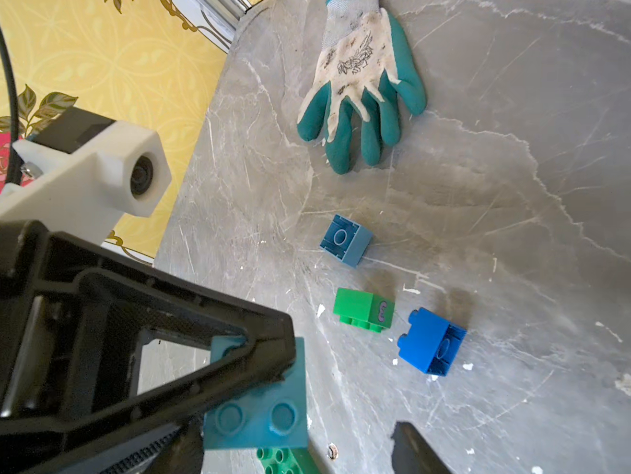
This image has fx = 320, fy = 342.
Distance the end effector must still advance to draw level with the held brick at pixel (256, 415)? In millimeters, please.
8
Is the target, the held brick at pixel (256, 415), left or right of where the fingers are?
left
